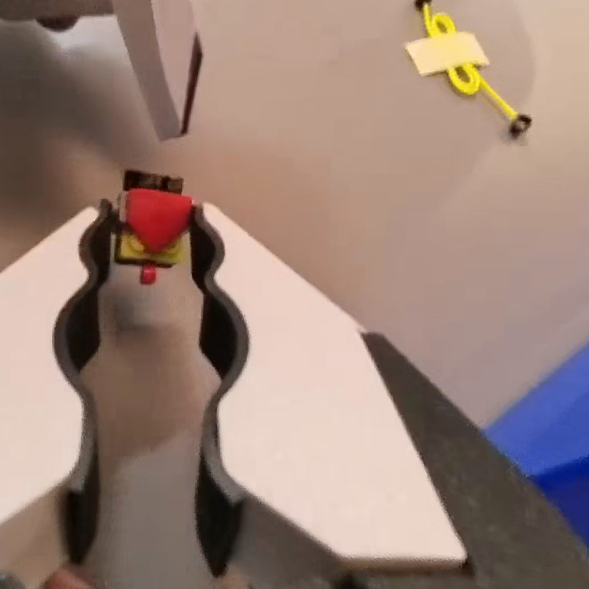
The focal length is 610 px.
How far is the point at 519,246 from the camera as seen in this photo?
0.791ft

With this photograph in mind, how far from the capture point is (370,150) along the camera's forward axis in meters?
0.234

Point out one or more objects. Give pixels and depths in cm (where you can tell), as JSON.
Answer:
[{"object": "yellow cord", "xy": [457, 63]}, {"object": "grey table", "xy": [332, 86], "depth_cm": 23.8}]

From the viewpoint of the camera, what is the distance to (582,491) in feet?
0.693

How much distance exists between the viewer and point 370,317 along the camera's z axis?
0.208 m

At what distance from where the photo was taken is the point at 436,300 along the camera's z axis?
0.220m
